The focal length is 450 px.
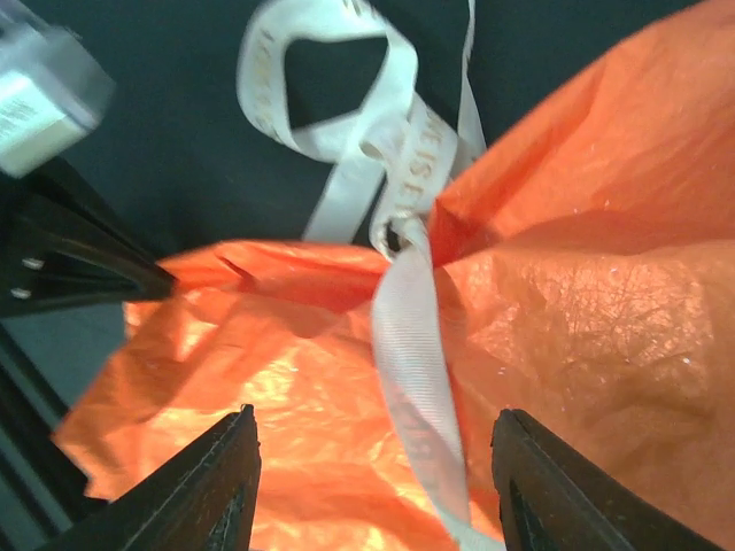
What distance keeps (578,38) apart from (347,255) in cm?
16.5

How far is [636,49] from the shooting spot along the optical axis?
0.19 metres

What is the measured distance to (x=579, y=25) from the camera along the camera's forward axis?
0.23 meters

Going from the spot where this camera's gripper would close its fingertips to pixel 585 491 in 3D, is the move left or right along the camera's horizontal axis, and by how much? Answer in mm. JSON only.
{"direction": "right", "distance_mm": 27}

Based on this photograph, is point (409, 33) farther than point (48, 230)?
Yes

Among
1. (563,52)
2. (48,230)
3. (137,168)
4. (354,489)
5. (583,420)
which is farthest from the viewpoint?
(137,168)

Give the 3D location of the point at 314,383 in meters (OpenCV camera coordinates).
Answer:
(-0.016, 0.036, 0.150)

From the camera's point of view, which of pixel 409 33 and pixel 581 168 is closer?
pixel 581 168

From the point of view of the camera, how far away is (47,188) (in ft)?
0.65

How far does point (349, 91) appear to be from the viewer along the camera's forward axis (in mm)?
251

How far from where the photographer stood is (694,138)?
0.17 metres

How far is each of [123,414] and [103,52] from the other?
244mm

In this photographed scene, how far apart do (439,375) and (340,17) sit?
0.19m

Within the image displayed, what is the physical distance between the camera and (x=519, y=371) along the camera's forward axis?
0.460 feet

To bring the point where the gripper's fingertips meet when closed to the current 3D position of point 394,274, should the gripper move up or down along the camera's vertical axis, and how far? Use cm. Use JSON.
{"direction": "up", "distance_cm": 3.4}

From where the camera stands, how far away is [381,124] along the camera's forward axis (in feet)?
0.75

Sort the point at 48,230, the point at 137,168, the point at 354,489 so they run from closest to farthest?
the point at 354,489 < the point at 48,230 < the point at 137,168

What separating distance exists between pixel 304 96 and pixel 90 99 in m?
0.13

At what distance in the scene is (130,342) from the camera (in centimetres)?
20.6

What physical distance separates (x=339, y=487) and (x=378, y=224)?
0.342ft

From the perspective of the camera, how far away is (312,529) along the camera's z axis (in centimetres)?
14.7

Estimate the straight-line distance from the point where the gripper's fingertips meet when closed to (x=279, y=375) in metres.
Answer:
0.06

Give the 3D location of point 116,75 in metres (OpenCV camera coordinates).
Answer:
(-0.159, -0.130, 0.287)

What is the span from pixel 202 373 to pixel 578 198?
166 mm

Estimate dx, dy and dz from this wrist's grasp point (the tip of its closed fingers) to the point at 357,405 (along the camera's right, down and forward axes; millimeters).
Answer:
(-4, 9, 52)

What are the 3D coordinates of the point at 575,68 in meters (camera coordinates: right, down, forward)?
(0.108, -0.106, 0.226)

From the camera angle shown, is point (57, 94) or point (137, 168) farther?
point (137, 168)
